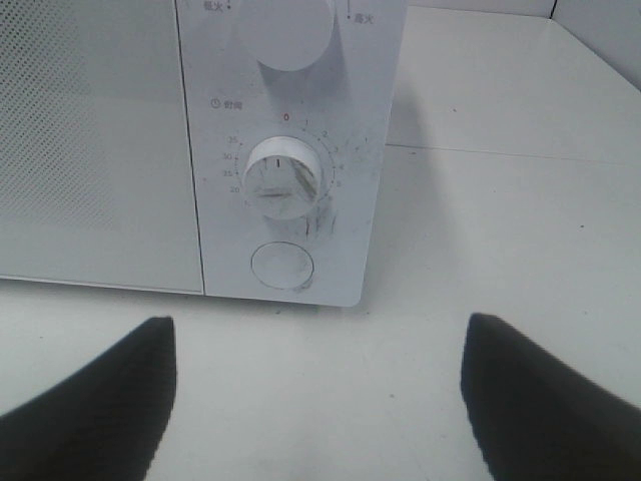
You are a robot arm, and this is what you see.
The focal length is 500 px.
> How far forward is the round button at (281, 265), measured from the fingertips along where the gripper points? [millimetres] Return JSON.
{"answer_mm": 154}
> can u tell if the round button at (281, 265) is left or right of gripper
Return JSON.
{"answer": "left"}
